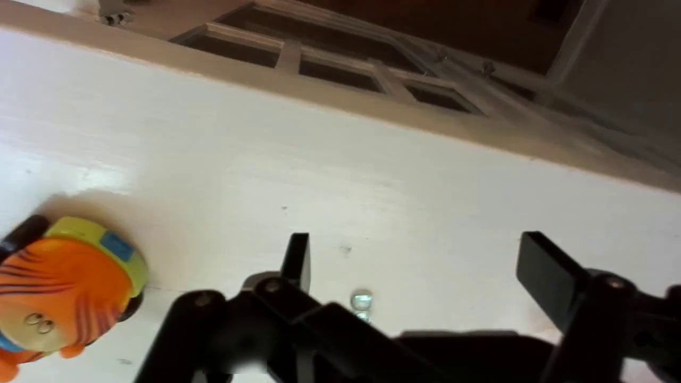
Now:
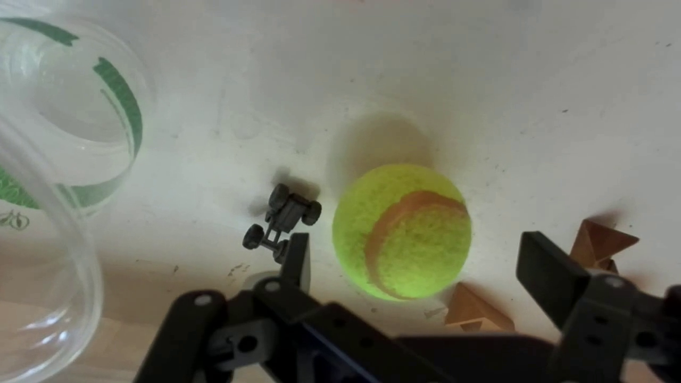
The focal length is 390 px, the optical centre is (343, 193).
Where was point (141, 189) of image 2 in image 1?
out of view
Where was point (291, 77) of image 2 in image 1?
hidden
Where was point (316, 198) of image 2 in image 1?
out of view
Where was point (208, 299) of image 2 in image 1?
on the gripper
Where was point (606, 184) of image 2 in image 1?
out of view
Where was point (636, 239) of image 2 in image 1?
out of view
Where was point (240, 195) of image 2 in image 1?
out of view
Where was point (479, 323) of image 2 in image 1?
out of view
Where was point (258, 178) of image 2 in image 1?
out of view
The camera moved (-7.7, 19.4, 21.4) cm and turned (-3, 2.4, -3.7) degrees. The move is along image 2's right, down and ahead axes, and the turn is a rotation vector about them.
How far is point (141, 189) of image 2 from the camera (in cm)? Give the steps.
Same point in image 1: out of view, so can't triangulate
Estimated depth ≈ 19.3 cm
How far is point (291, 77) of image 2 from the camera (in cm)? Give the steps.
Same point in image 1: hidden, so can't triangulate
Estimated depth ≈ 16.9 cm
